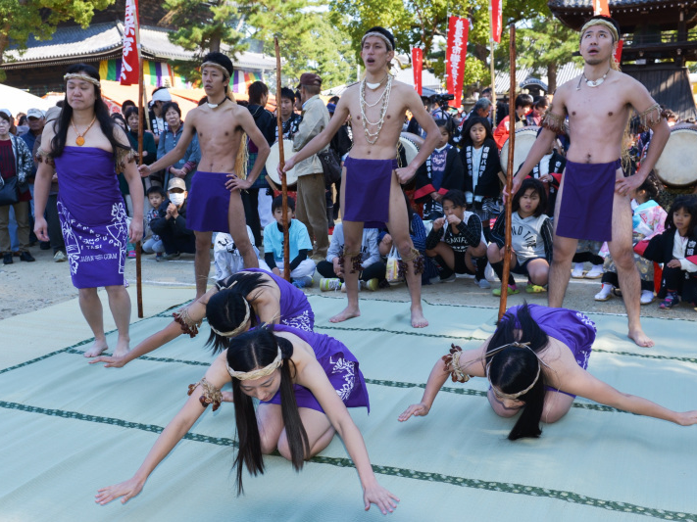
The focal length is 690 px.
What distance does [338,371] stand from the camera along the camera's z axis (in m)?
2.56

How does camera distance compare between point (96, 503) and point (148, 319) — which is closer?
point (96, 503)

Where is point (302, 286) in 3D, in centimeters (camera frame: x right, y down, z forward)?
(-36, 20, 544)

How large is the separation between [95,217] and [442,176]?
10.4ft

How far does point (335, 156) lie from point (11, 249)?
356 cm

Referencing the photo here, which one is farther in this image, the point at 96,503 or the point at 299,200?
the point at 299,200

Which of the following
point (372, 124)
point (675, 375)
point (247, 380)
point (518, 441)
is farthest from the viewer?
point (372, 124)

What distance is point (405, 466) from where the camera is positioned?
2383mm

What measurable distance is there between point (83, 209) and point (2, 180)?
12.8 ft

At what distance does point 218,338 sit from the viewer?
2749 mm

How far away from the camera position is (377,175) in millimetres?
3870

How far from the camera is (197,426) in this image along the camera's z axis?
279cm

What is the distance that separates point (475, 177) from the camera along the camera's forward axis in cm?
575

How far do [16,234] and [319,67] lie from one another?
31873 millimetres

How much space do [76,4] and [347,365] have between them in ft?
46.9

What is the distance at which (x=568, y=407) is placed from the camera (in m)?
2.69

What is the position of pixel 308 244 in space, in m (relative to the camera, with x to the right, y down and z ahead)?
(-0.32, -0.13, 5.44)

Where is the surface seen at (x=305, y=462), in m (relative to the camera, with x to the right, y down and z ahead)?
(-0.15, 0.72, 2.46)

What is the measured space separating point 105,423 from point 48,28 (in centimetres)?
1485

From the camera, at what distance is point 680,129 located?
5.22 metres

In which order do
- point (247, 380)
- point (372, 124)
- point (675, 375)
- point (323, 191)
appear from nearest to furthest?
1. point (247, 380)
2. point (675, 375)
3. point (372, 124)
4. point (323, 191)

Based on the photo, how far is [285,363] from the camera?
2.16 metres

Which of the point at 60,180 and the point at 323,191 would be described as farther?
the point at 323,191
